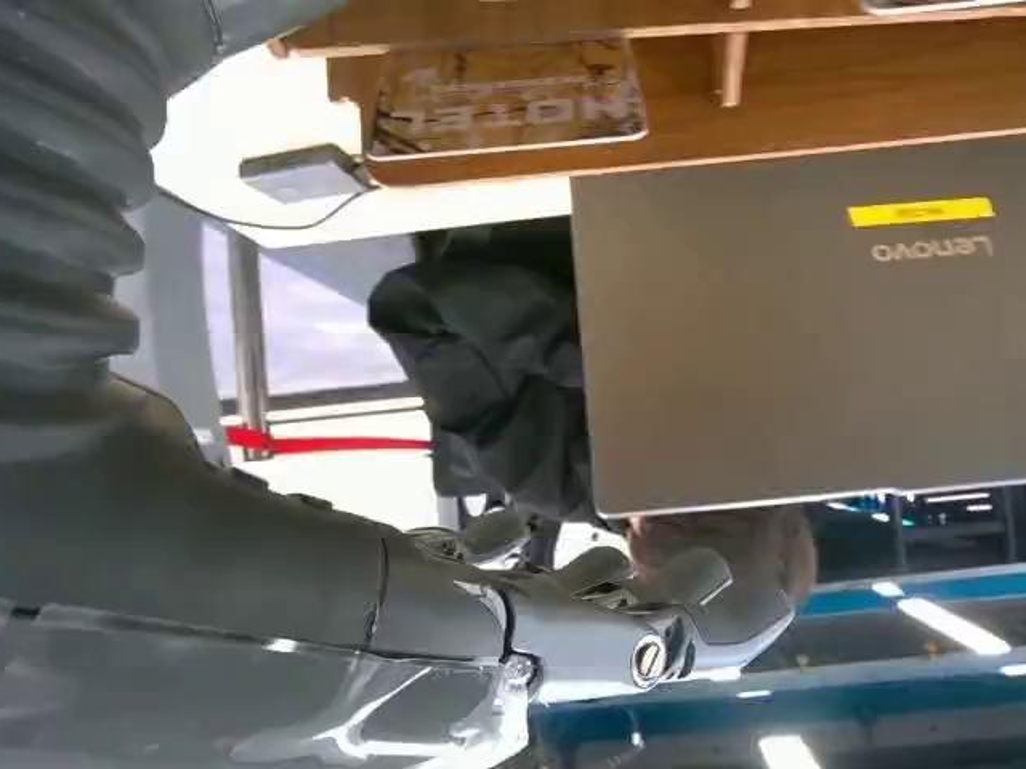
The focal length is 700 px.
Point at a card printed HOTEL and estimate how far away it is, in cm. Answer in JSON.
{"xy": [505, 96], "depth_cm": 14.3}
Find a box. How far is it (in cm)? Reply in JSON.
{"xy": [890, 80], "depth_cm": 18.5}
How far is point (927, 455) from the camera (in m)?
0.30
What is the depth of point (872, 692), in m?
3.74
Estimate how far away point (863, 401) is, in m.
0.31
